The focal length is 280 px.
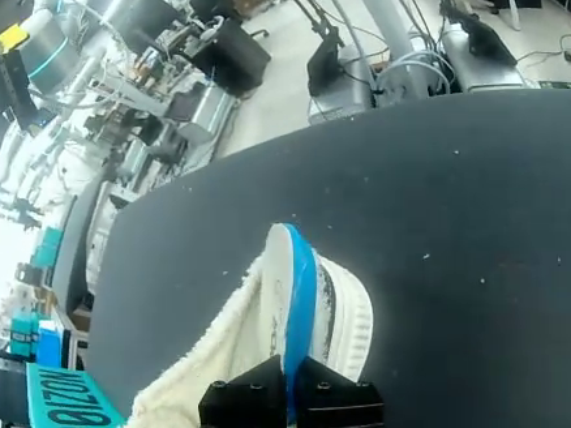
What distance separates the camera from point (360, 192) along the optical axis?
0.22 metres

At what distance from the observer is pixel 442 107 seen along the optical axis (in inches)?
7.94

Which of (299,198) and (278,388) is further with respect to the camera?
(299,198)

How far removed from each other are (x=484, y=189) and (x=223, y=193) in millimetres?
306

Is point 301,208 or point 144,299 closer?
point 301,208

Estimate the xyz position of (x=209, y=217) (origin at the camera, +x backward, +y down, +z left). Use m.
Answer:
(-0.366, 0.003, 0.103)

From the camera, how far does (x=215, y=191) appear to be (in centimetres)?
38.4

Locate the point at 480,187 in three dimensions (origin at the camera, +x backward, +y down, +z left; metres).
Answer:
(-0.158, -0.023, -0.135)

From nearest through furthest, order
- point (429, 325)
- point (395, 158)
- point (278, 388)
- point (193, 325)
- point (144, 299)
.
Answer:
point (278, 388) → point (429, 325) → point (395, 158) → point (193, 325) → point (144, 299)

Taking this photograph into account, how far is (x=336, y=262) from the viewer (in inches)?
8.20

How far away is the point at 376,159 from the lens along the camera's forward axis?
22.7 cm

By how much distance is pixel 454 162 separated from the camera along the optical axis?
17.8 cm

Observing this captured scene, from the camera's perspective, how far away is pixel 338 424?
0.06 metres

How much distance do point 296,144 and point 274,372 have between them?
0.853ft

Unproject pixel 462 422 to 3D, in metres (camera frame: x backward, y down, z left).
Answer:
(-0.101, 0.116, -0.106)

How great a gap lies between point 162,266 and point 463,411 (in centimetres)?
42.8

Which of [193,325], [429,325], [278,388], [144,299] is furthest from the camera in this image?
[144,299]

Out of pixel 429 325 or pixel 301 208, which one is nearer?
pixel 429 325

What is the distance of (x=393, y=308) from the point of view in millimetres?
165

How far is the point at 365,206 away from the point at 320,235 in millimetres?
46

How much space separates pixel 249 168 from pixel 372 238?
0.661ft

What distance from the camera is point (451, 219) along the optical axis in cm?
16.4

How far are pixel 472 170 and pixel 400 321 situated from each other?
0.393 ft
